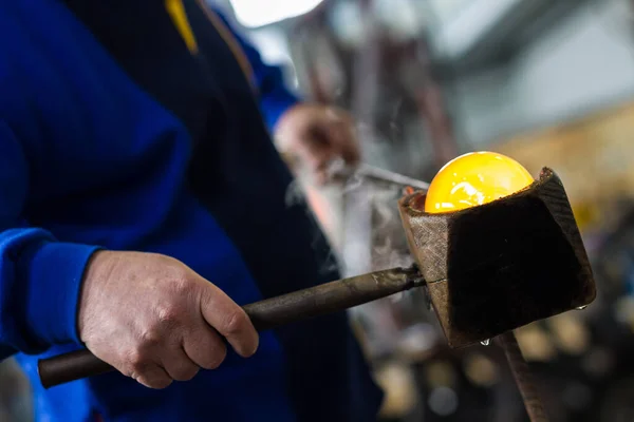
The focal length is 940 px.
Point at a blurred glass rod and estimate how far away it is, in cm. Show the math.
Position in the image: (376, 175)
Endpoints: (331, 167), (428, 185)
Size in pixels = sqrt((428 - 331)^2 + (185 - 167)^2) = 99 px
Actual size: about 8.4 cm
Distance from the camera = focal length * actual size / size in pixels = 940 * 8.4 / 99 = 79.8 cm
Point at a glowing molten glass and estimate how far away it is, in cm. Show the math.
Position in the image: (474, 181)
Endpoints: (427, 195), (525, 169)
Size in pixels = sqrt((525 - 427)^2 + (195 - 169)^2) = 101 px
Actual size: about 6.0 cm
Distance from the camera = focal length * actual size / size in pixels = 940 * 6.0 / 101 = 55.8 cm
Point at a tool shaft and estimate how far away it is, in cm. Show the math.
Position in the image: (260, 314)
Endpoints: (41, 375), (418, 273)
Size in pixels = sqrt((418 - 41)^2 + (375 - 273)^2) = 391 px
Actual size: about 23.6 cm
Distance from the camera = focal length * actual size / size in pixels = 940 * 23.6 / 391 = 56.7 cm
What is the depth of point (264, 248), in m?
0.721
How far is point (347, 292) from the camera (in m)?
0.567
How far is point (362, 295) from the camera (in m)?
0.567
